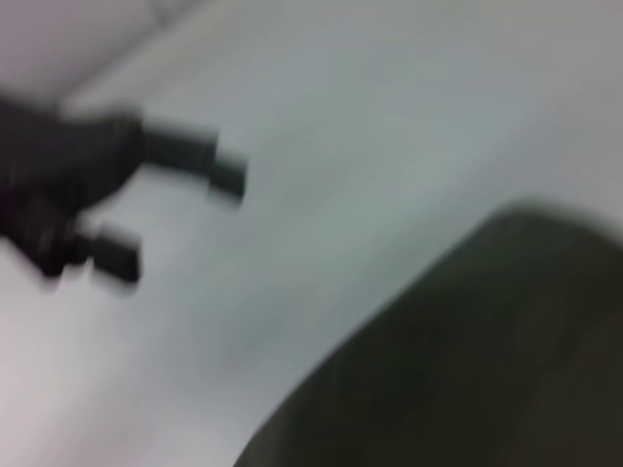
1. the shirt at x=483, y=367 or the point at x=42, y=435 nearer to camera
the shirt at x=483, y=367
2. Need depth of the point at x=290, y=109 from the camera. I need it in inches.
21.8 in
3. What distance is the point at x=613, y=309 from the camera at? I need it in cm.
32.1 cm
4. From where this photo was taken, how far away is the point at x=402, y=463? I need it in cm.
30.4 cm
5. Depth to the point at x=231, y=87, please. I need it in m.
0.610 m
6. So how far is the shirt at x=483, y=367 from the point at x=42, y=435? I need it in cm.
28.7 cm
